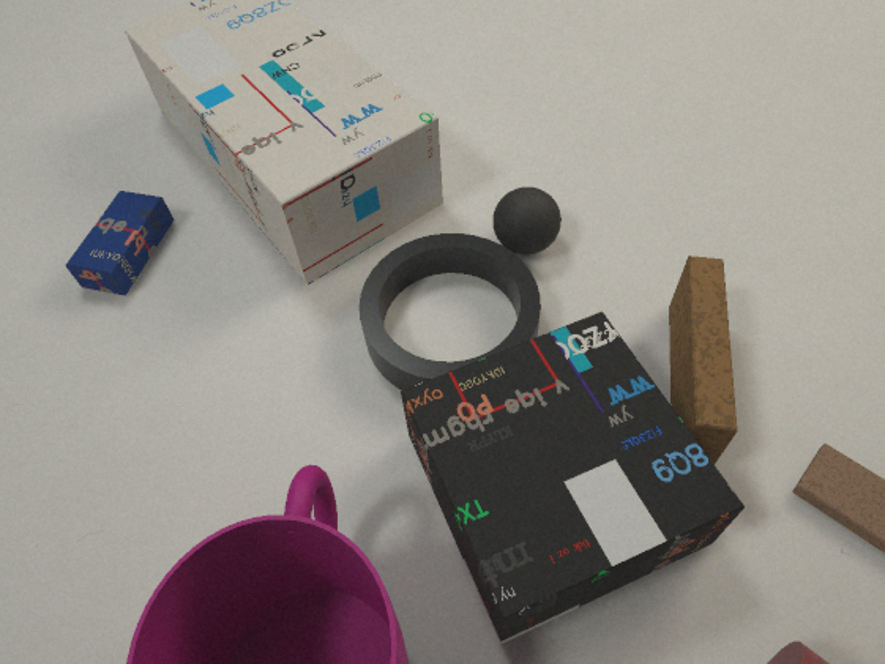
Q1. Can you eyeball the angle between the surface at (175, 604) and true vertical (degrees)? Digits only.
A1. 0

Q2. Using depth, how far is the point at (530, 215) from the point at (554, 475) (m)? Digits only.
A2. 0.156

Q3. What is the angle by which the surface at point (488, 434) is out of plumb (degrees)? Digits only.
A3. 90

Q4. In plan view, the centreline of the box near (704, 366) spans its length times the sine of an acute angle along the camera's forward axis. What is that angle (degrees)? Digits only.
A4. 80

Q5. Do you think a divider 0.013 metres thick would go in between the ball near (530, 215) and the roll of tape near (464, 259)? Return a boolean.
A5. false

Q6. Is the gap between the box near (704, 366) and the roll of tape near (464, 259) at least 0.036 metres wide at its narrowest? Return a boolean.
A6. true

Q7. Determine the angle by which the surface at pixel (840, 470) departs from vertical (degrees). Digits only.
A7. 90

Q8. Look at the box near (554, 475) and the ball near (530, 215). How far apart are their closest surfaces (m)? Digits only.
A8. 0.070

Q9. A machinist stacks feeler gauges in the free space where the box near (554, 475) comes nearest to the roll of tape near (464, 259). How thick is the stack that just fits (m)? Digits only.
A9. 0.004

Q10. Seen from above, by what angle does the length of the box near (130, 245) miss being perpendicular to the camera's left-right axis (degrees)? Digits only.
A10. 18

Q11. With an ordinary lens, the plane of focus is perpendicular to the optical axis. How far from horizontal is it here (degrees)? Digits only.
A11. 34

